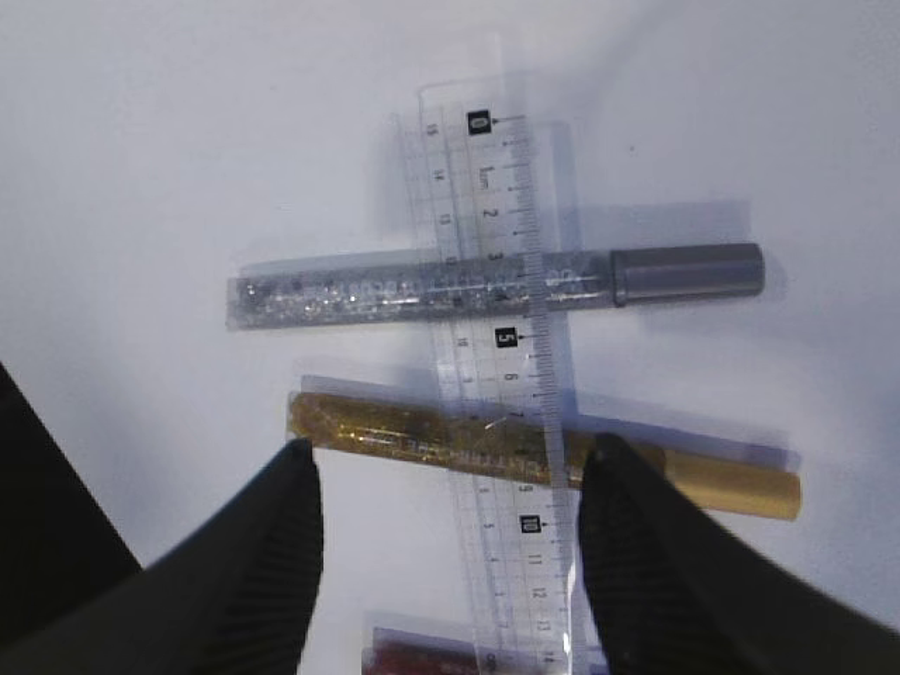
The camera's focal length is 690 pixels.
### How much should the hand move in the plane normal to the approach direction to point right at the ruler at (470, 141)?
right 0.007 meters, up 0.041 meters

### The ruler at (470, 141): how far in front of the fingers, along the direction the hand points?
0.071 meters

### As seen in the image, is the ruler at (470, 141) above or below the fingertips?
above

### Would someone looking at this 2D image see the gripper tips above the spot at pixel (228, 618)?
yes

